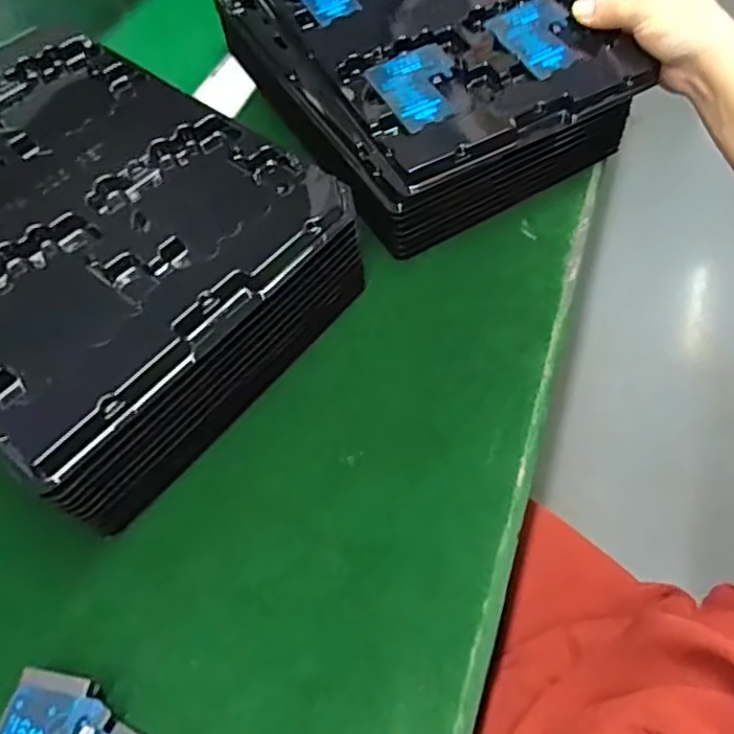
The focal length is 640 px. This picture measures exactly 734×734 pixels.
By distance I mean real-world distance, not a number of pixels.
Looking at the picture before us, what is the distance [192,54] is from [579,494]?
88.9 centimetres

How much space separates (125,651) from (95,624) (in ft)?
0.070

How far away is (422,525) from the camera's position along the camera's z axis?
1.110 ft

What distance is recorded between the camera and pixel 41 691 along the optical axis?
301 mm

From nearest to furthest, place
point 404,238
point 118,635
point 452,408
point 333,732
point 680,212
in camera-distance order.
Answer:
1. point 333,732
2. point 118,635
3. point 452,408
4. point 404,238
5. point 680,212

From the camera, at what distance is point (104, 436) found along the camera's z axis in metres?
0.307

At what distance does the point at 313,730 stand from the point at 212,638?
0.064 meters

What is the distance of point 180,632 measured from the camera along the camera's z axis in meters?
0.332

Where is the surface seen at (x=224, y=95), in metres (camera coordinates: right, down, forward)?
(-0.121, -0.235, 0.542)

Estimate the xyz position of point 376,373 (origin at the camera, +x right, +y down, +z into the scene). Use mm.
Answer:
(8, 3, 386)

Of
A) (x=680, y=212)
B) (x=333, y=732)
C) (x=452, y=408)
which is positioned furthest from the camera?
(x=680, y=212)

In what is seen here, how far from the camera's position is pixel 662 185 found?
1.114 m

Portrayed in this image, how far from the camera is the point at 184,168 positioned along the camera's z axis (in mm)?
408

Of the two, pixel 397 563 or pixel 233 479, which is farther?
pixel 233 479

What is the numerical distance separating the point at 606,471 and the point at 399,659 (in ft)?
2.874

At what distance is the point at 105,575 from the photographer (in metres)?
0.350

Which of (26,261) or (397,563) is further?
(26,261)

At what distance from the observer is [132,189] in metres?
0.389

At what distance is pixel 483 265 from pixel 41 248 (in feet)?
0.863

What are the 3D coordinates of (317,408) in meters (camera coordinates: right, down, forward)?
(-0.027, 0.022, 0.381)

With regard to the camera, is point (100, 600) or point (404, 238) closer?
point (100, 600)

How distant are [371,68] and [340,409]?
0.240 meters

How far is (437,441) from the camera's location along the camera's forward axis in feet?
1.188
